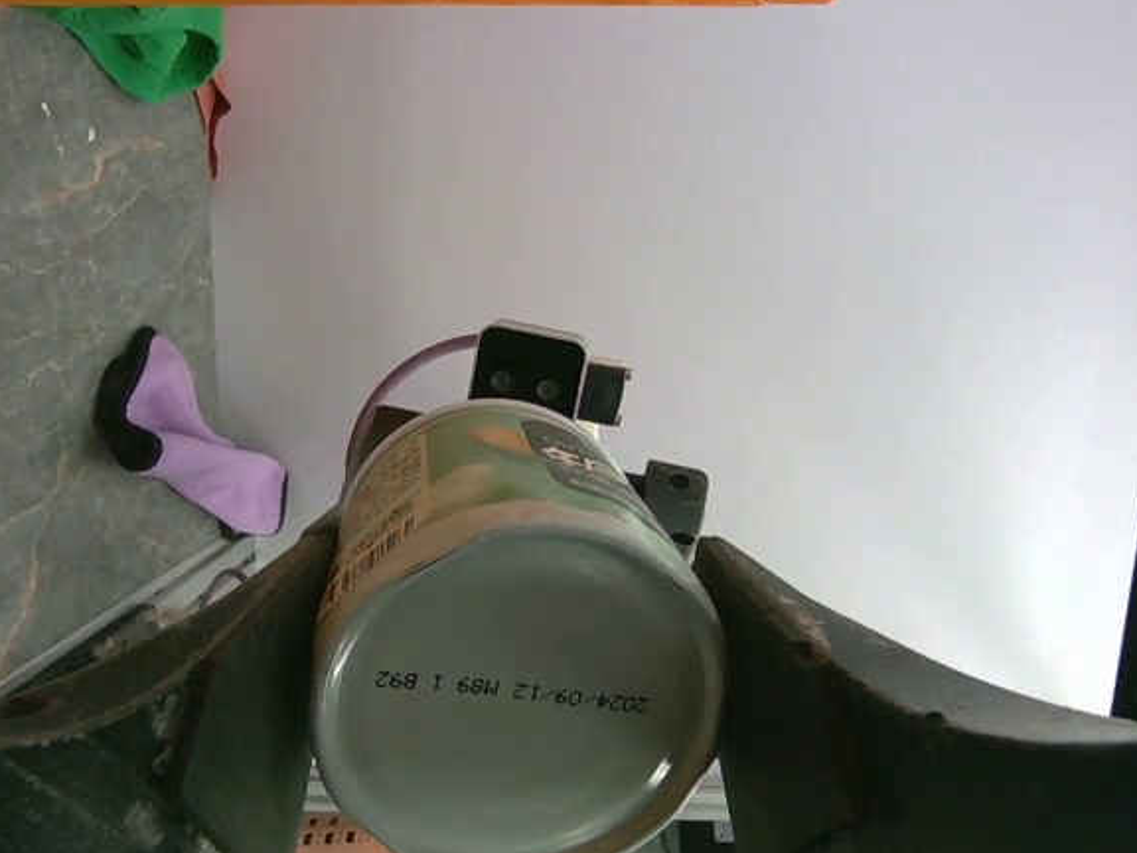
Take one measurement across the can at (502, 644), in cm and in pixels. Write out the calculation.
Real size ≈ 5.9 cm
Edge pixels: (320, 614), (723, 681)
Size in the image = √((723 − 320)² + (681 − 614)²) = 409 px
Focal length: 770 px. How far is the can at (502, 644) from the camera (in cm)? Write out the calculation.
Depth = focal length × real size / size in the image = 770 × 5.9 / 409 = 11.1 cm
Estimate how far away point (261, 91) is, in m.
0.719
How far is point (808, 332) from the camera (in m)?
0.739
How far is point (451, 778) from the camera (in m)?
0.113
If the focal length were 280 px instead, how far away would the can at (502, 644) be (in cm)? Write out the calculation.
Depth = focal length × real size / size in the image = 280 × 5.9 / 409 = 4.0 cm
